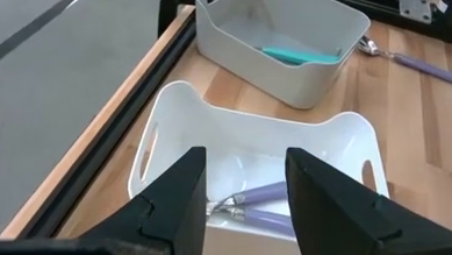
Input: Lateral offset, tool tip to the white bin seen at (268, 13)? Report lengths in m.
Output: About 0.066 meters right.
Input: Robot self-check: advance 0.22 meters in gripper direction; still short of the white bin seen at (268, 13)? (Y/N)
Output: Y
